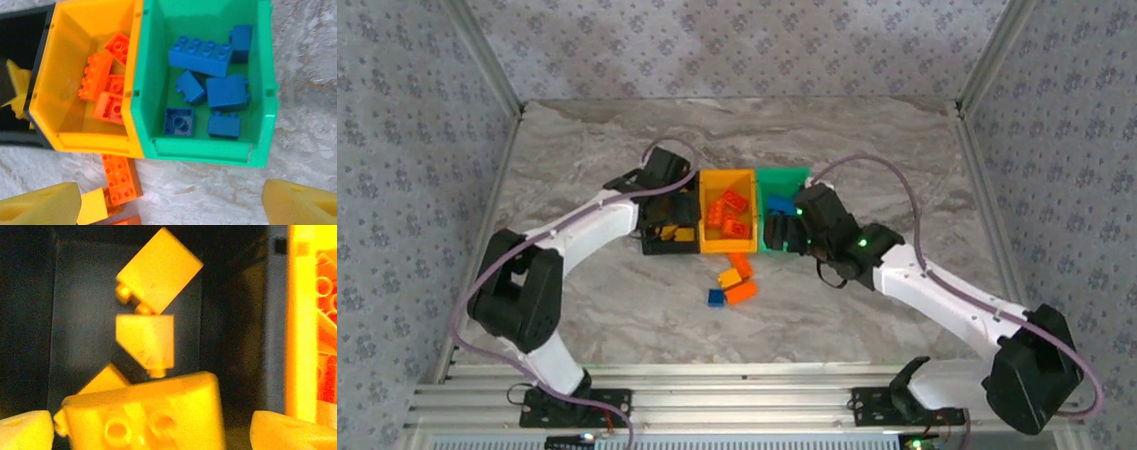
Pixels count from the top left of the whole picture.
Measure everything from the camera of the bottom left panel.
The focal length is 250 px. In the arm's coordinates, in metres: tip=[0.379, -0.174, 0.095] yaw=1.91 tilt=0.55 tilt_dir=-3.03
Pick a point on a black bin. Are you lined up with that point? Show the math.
Black bin: pixel (9, 304)
Going straight down, the gripper lands at: (151, 425)
Offset right in the picture ≈ -0.057 m
Offset up in the picture ≈ 0.047 m
Picture right, in the arm's axes = (cos(yaw), sin(yaw)) = (cos(1.91), sin(1.91)) = (-0.333, 0.943)
Picture up, in the arm's axes = (-sin(yaw), cos(yaw)) = (-0.943, -0.333)
Move = offset right * picture right + offset up * picture up = -0.057 * (-0.333, 0.943) + 0.047 * (-0.943, -0.333) = (-0.025, -0.069) m
New position = tip + move = (0.379, -0.174) + (-0.025, -0.069) = (0.354, -0.243) m
Distance to move = sqrt((-0.025)^2 + (-0.069)^2) = 0.073 m
Lined up (within 0.02 m)? 0.073 >= 0.02, so no
